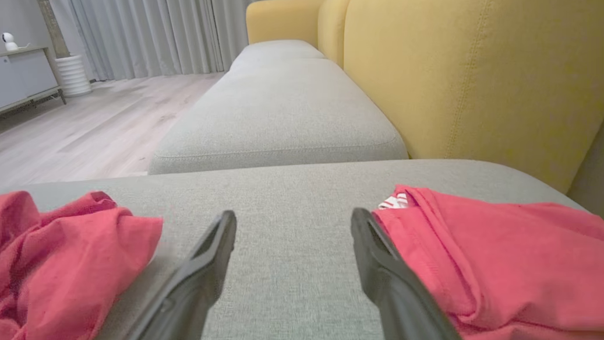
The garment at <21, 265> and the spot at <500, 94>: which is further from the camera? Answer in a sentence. When the garment at <21, 265> and the spot at <500, 94> are compared by camera distance, the farther is the spot at <500, 94>.
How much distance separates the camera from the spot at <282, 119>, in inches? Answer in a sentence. The range from the camera to the spot at <282, 119> is 25.3 inches.
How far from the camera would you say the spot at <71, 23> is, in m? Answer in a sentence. Along the camera's viewing axis, the spot at <71, 23> is 3.071 metres out.
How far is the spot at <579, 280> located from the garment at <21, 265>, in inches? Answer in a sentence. Measured in 3D, the distance from the spot at <579, 280> to the garment at <21, 265> is 15.4 inches.
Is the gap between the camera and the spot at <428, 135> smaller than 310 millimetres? No.
